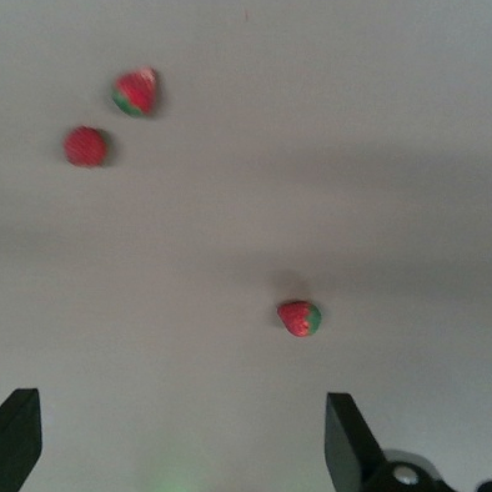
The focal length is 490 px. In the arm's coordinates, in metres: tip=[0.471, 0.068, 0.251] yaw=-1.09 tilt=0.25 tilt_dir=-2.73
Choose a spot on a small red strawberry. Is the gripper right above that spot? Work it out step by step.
Small red strawberry: pixel (136, 86)
Spot straight below the gripper: (208, 188)
Offset right in the image ≈ -0.050 m
Offset up in the image ≈ 0.084 m
Image right, in the arm's axes = (cos(yaw), sin(yaw)) = (cos(-1.09), sin(-1.09)) = (0.462, -0.887)
Image up, in the arm's axes = (-sin(yaw), cos(yaw)) = (0.887, 0.462)
Move = offset right × image right + offset up × image up = -0.050 × (0.462, -0.887) + 0.084 × (0.887, 0.462) = (0.051, 0.083) m
Target = tip + move = (0.471, 0.068) + (0.051, 0.083) = (0.522, 0.151) m
Length of the move = √(0.051² + 0.083²) = 0.097 m
Lined up (within 0.02 m)? 0.097 ≥ 0.02, so no
